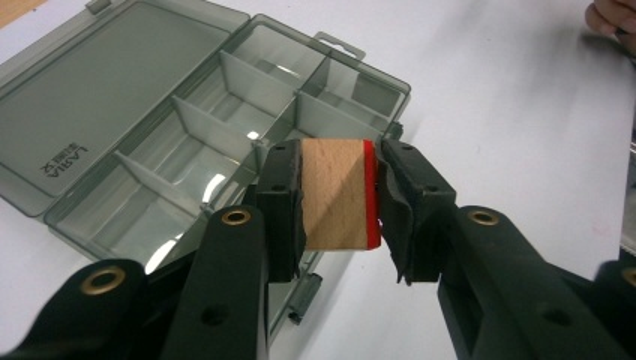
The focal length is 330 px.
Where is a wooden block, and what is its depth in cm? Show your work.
Location: (341, 224)
Edge pixels: (337, 139), (342, 249)
Span in pixels = √((342 − 337)² + (249 − 139)²) = 110 px
Actual span ≈ 3.3 cm
Distance from the camera = focal length × actual span ÷ span in pixels = 330 × 3.3 ÷ 110 = 9.9 cm
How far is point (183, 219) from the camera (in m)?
0.213
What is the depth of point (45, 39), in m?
0.259
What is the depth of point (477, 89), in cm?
29.2
